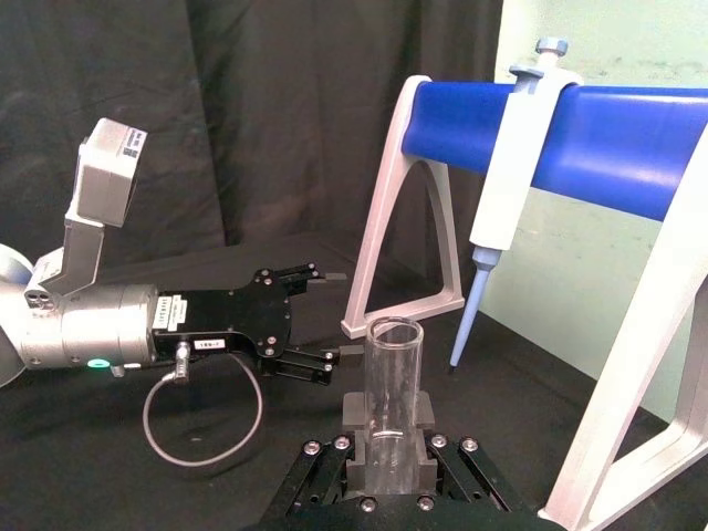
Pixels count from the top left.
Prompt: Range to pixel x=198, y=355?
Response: 32.0 centimeters.

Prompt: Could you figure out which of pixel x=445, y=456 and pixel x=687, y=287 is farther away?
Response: Pixel x=687, y=287.

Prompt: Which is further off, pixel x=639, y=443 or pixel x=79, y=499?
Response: Pixel x=639, y=443.

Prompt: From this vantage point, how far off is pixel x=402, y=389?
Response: 13.8 centimeters.

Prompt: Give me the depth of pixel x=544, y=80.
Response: 27.4 centimeters.

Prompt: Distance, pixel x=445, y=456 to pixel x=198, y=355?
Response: 23.2 centimeters.

